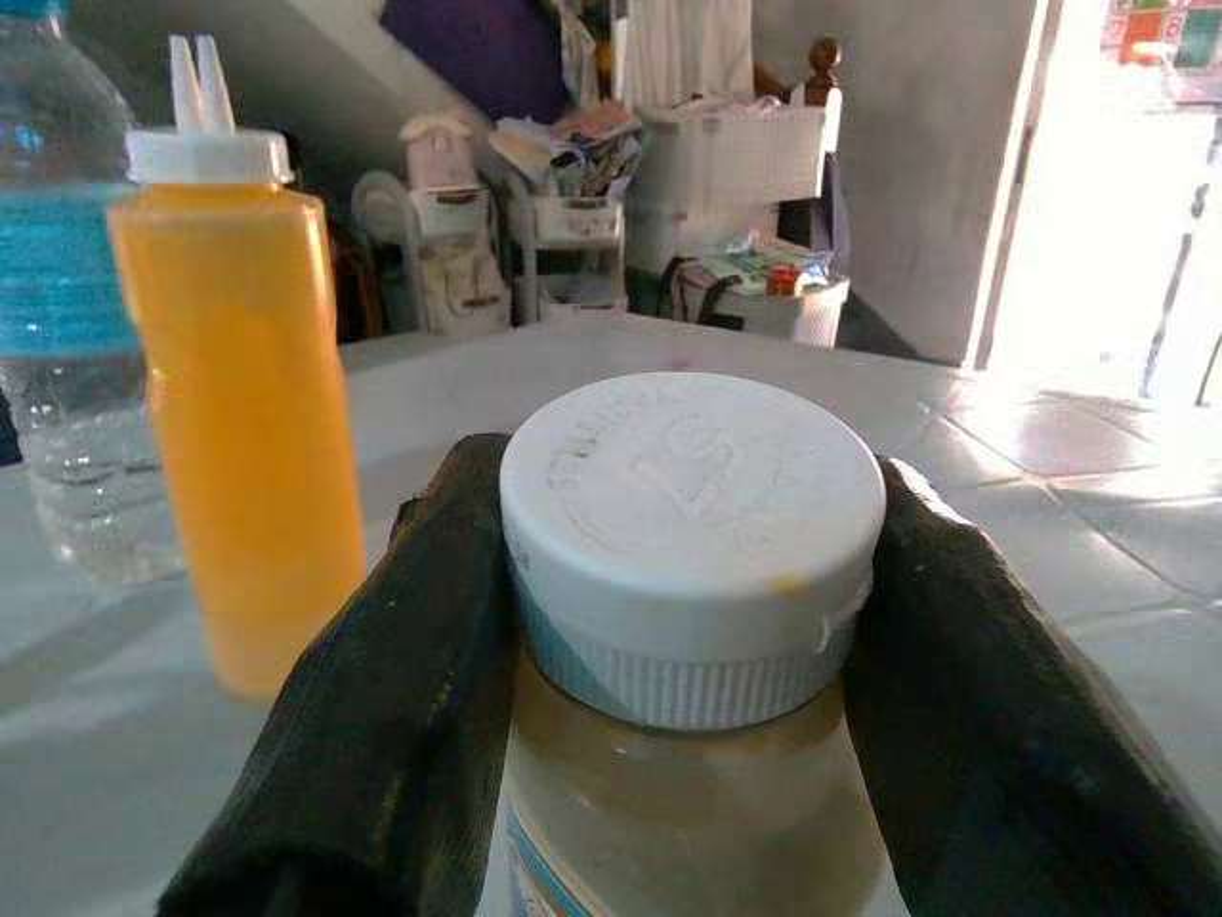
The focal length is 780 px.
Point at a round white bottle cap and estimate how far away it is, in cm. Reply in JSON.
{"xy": [694, 514], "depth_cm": 6.9}
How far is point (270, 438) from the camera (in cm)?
21.4
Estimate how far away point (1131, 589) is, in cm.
32.5
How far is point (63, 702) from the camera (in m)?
0.25
